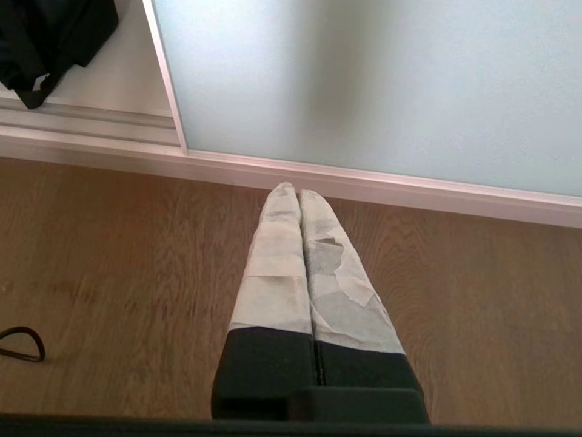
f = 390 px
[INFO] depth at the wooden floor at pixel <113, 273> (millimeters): 697
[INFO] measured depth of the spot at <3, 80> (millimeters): 730
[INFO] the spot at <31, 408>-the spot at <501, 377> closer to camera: spot at <31, 408>
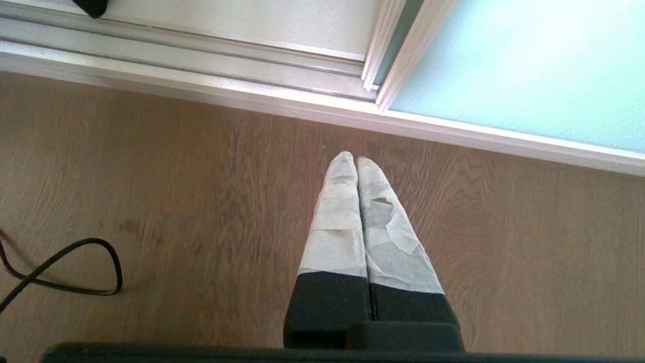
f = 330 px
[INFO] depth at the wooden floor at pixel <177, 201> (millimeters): 604
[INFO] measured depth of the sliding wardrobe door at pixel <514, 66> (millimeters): 370
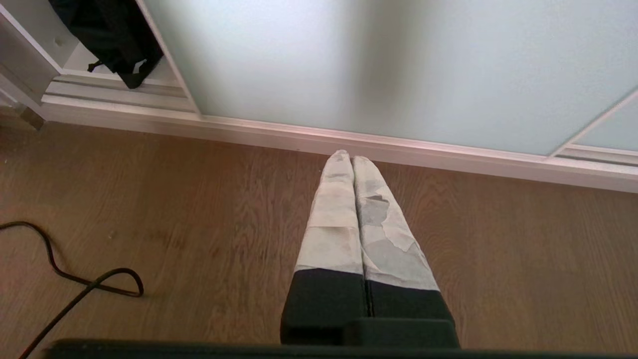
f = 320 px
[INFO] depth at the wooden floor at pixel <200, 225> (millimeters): 719
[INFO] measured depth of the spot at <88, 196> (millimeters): 735
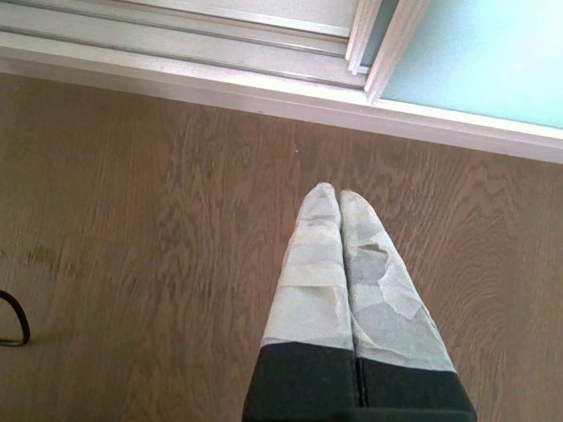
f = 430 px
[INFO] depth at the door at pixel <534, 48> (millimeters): 403
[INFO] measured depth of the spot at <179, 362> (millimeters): 592
